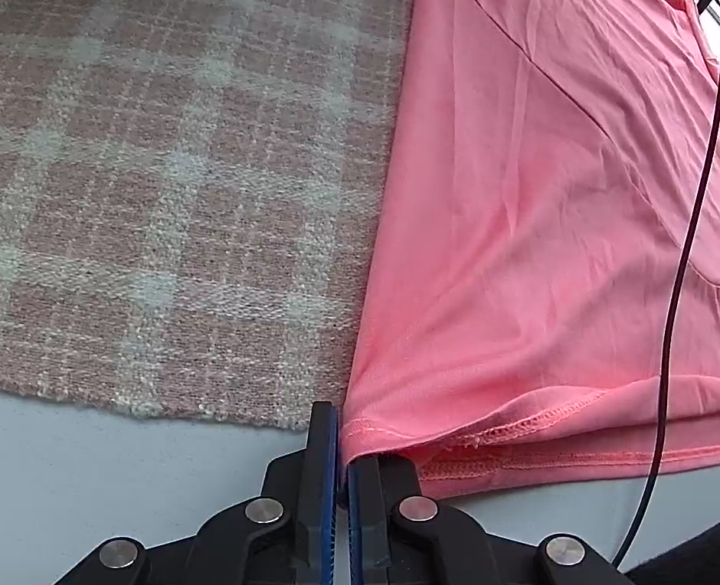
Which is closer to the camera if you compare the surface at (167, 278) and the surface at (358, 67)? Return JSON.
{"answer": "surface at (167, 278)"}

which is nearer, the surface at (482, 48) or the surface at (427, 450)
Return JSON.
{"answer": "surface at (427, 450)"}

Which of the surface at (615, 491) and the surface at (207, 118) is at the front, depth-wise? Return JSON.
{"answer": "surface at (207, 118)"}

